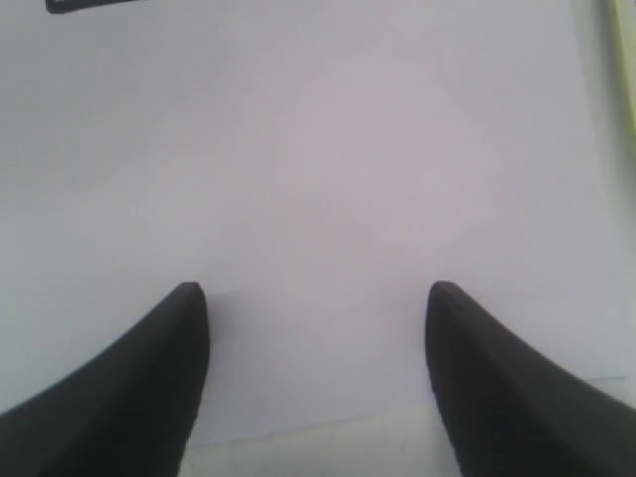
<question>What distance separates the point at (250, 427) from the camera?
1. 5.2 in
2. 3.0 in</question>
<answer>1. 5.2 in</answer>
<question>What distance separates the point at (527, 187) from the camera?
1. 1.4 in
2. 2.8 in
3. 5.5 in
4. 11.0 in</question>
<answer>3. 5.5 in</answer>
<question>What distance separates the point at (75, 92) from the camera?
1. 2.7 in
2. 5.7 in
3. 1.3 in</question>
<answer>2. 5.7 in</answer>
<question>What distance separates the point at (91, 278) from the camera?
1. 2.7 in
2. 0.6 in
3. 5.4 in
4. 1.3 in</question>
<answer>3. 5.4 in</answer>
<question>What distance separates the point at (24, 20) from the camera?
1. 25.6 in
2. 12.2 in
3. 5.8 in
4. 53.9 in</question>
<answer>3. 5.8 in</answer>
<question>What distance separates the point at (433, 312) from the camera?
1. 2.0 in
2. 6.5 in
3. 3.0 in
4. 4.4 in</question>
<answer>4. 4.4 in</answer>
